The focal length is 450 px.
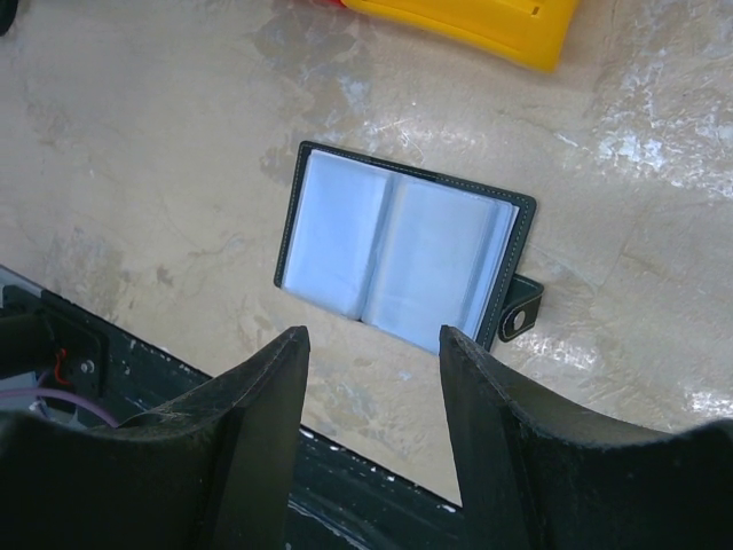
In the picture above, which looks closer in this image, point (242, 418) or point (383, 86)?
point (242, 418)

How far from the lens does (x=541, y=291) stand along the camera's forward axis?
228 mm

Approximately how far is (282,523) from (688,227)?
0.687ft

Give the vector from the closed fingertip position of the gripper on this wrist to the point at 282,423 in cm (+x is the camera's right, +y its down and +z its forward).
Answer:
(-2.1, 1.7, -4.0)

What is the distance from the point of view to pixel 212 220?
0.355 metres

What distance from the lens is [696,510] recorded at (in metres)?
0.035

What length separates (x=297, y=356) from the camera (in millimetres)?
129

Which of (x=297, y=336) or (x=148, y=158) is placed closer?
(x=297, y=336)

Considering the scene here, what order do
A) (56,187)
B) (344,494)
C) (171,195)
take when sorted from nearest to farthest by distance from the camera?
(344,494) < (171,195) < (56,187)

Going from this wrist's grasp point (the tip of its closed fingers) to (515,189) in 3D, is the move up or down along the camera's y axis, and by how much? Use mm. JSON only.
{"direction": "up", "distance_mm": 67}

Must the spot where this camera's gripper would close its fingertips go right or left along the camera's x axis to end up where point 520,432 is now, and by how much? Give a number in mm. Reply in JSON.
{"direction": "right", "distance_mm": 23}

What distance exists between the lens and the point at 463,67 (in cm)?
24.4

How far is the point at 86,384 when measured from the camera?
461mm

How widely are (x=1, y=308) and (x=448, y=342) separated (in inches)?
23.87

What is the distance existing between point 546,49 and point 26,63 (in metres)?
0.519

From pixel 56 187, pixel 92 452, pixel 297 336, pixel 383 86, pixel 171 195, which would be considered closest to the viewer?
pixel 92 452

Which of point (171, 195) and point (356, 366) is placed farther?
point (171, 195)

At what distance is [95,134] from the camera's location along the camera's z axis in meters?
0.414

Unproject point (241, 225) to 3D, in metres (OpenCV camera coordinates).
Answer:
(-0.102, -0.043, 0.341)

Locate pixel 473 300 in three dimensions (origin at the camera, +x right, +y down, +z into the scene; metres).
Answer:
(0.054, 0.010, 0.250)

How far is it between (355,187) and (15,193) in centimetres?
45.7

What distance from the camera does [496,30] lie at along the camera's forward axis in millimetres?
197

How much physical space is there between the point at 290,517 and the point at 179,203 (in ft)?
0.878

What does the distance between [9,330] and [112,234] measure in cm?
15.0

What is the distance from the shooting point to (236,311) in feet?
1.168

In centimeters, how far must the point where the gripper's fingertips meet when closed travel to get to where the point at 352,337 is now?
15.8

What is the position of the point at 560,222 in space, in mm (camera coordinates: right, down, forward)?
(95, -30, 231)
